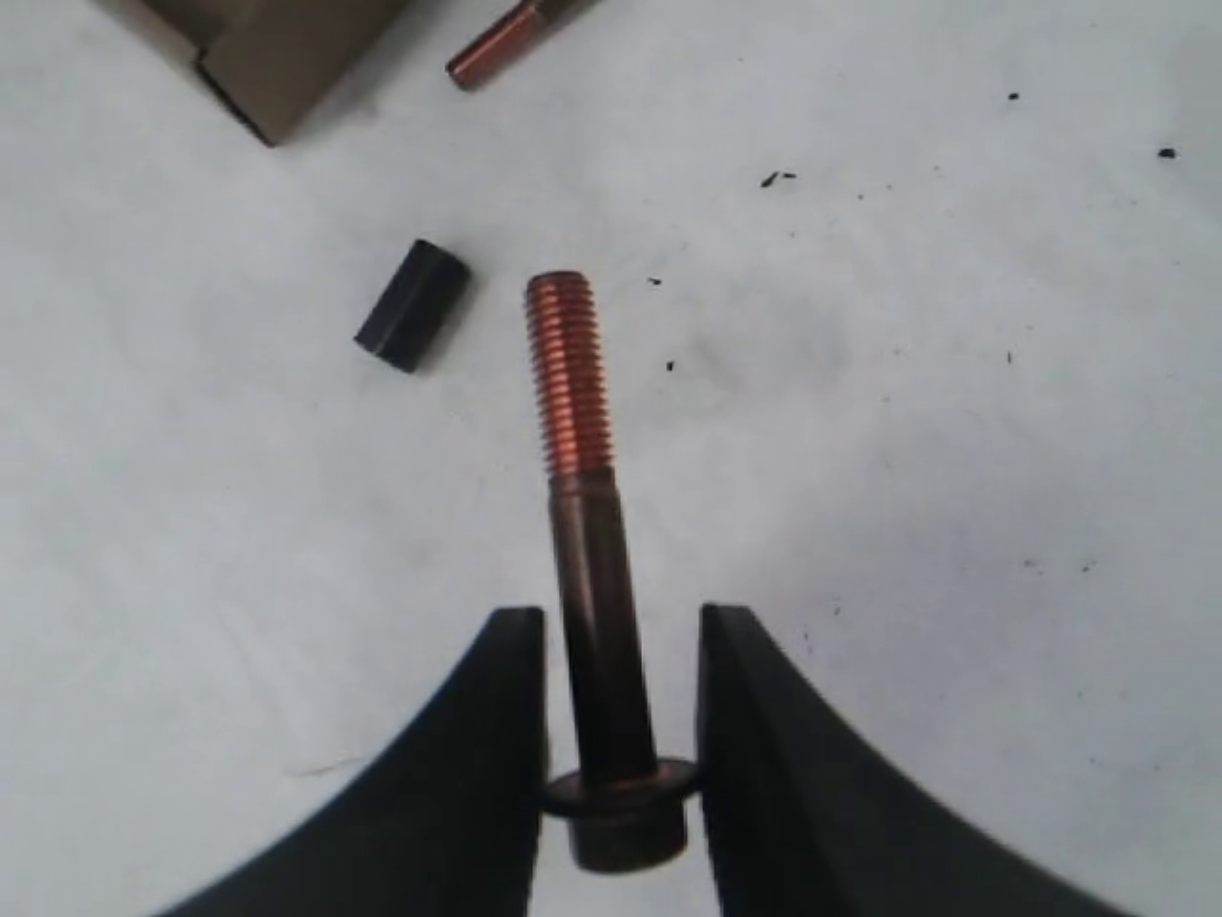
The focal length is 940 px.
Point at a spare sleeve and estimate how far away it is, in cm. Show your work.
Location: (413, 302)
Edge pixels: (383, 359), (450, 252)
Size in pixels = sqrt((450 - 383)^2 + (359 - 252)^2) = 126 px
True size ≈ 3.3 cm
Depth = focal length * true size / size in pixels = 940 * 3.3 / 126 = 24.6 cm
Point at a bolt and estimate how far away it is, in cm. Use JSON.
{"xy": [575, 419], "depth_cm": 11.8}
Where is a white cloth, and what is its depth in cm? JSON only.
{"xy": [953, 381], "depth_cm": 25.9}
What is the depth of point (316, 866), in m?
0.065
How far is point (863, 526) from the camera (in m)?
0.255
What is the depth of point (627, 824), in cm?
10.2
